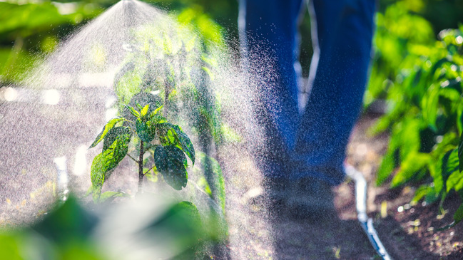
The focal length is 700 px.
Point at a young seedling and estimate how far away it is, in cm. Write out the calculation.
Pixel: (147, 139)
Endpoints: (91, 163), (185, 134)
Size in the image = √((185 - 91)² + (163 - 134)²) = 98 px
True size ≈ 19.2 cm
Distance from the camera = focal length × true size / size in the image = 700 × 19.2 / 98 = 137.1 cm
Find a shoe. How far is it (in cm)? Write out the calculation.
Pixel: (310, 199)
Endpoints: (287, 199), (332, 200)
Size in the image = √((332 - 287)² + (200 - 199)²) = 45 px
True size ≈ 11.4 cm
Distance from the camera = focal length × true size / size in the image = 700 × 11.4 / 45 = 177.3 cm
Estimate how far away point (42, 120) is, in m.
1.723
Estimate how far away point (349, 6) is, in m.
2.058
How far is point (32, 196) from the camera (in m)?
1.530
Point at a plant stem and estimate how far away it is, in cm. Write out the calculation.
Pixel: (140, 168)
Endpoints: (138, 193), (142, 141)
Size in the image = √((142 - 138)² + (193 - 141)²) = 52 px
True size ≈ 10.6 cm
Distance from the camera = focal length × true size / size in the image = 700 × 10.6 / 52 = 142.7 cm
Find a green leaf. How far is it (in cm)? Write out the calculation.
Pixel: (108, 161)
Endpoints: (93, 199), (128, 131)
Size in the image = √((128 - 93)² + (199 - 131)²) = 76 px
True size ≈ 14.7 cm
Distance from the camera = focal length × true size / size in the image = 700 × 14.7 / 76 = 135.4 cm
